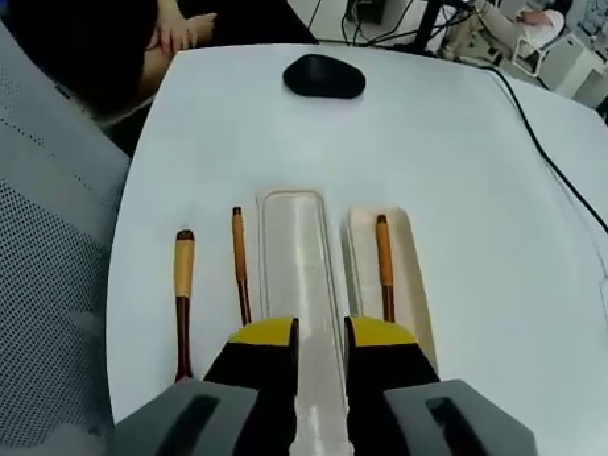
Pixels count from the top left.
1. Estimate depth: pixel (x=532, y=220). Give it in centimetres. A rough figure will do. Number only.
25
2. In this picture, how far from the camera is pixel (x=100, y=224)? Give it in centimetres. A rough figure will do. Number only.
22
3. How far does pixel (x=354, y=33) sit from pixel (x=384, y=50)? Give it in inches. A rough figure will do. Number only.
66
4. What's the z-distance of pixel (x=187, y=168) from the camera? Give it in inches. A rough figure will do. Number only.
10
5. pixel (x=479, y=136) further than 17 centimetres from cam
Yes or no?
yes
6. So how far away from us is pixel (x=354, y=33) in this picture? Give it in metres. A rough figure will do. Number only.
1.63
